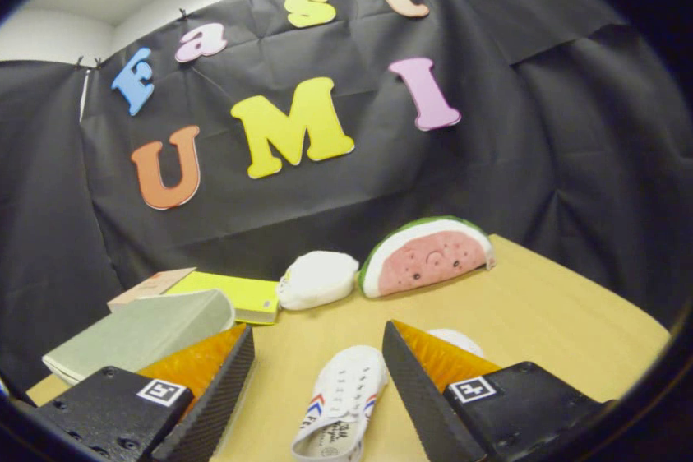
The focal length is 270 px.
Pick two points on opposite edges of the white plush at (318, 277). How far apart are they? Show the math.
True size ≈ 18.7 cm
Opposite edges: (276, 290), (359, 266)
Size in the image = √((359 - 276)² + (290 - 266)²) = 86 px
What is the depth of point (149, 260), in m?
0.835
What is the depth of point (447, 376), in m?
0.078
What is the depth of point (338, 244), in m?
0.816
